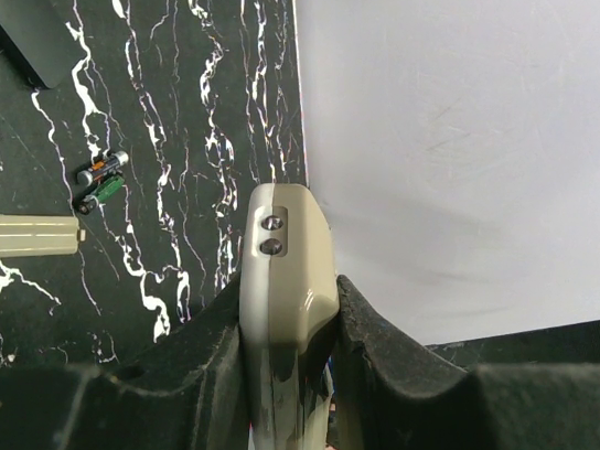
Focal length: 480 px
Where along the depth axis is the cream cover at (32,236), counting from the camera, in cm? Reply in plain English.
28.2 centimeters, roughly.

The loose batteries at (97,174) and the counter at (205,63): which of them is farther from the lens? Reply in plain English.
It would be the counter.

closer one? the spot at pixel (71,171) / the spot at pixel (193,392)
Reply in plain English.
The spot at pixel (193,392), it seems.

At what distance from the camera does the spot at pixel (24,296) appear, in cm? Reply in plain English.
About 28.6 centimeters from the camera.

the camera and the spot at pixel (151,286) less than 60 centimeters apart?
yes

Looking at this photo, is the spot at pixel (272,159) or the spot at pixel (82,93) farther from where the picture was taken? Reply in plain English.
The spot at pixel (272,159) is the farther one.

